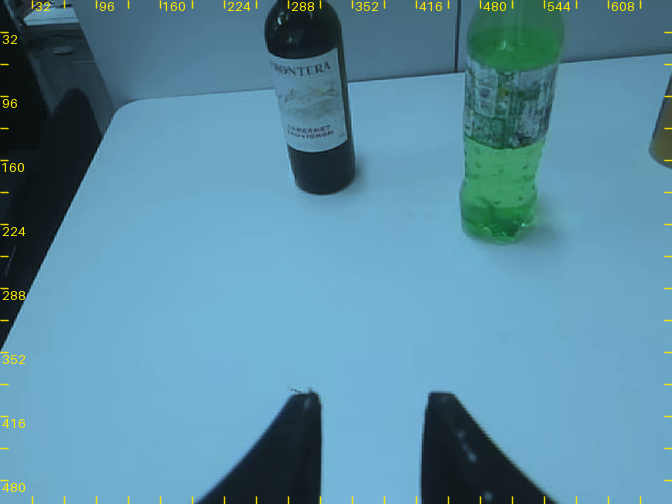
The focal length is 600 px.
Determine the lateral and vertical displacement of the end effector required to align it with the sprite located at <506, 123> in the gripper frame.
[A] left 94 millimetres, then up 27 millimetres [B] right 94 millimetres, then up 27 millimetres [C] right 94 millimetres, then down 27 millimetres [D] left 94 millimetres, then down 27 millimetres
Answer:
B
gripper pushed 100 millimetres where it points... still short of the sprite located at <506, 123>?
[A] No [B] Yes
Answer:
B
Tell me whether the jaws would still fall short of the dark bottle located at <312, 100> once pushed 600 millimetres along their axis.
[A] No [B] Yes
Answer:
A
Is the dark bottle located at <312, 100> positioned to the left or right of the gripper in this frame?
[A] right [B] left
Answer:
B
